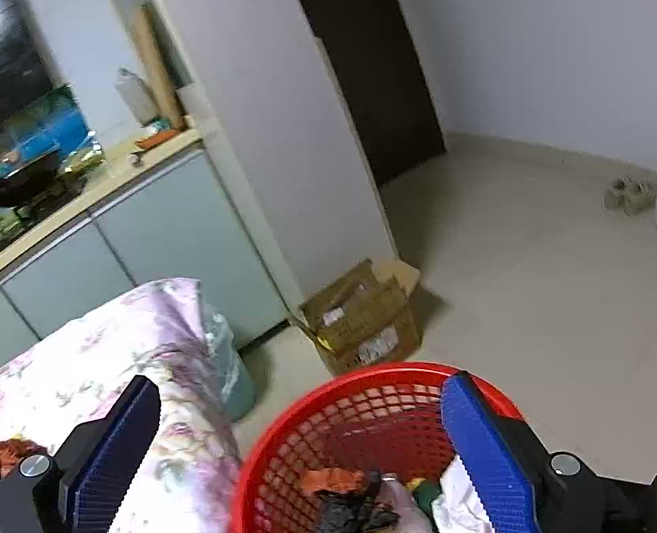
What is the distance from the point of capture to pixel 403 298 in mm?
1117

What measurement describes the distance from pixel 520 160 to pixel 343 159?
1311 millimetres

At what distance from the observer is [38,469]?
0.209ft

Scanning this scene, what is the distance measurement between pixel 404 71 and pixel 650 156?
133.6 cm

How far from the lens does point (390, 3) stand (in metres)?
1.90

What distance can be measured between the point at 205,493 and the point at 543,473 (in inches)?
10.27

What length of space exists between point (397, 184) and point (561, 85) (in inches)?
39.59

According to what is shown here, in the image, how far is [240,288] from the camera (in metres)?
1.35

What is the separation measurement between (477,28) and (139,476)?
6.878ft

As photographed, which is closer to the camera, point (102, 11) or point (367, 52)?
point (102, 11)

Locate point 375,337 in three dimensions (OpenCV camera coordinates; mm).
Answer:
(128, 190, 1114)

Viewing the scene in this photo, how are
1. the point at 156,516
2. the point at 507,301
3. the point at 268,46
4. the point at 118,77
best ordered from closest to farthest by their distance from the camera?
the point at 156,516 → the point at 268,46 → the point at 507,301 → the point at 118,77

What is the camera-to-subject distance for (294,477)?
0.30 metres

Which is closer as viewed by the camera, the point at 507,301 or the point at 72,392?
the point at 72,392

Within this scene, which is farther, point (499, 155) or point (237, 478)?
point (499, 155)

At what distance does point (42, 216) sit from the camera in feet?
3.49

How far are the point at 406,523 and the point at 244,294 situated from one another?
1.13 m

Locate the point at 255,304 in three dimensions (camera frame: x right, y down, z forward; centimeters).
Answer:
(-24.8, 12.7, 140.6)

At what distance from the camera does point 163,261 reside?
3.915ft

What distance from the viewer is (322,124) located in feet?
3.33

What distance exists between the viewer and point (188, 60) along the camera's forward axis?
2.661 feet

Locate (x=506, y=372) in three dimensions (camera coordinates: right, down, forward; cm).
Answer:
(47.5, 27.9, 102.2)

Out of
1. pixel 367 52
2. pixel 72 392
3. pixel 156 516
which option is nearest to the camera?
pixel 156 516
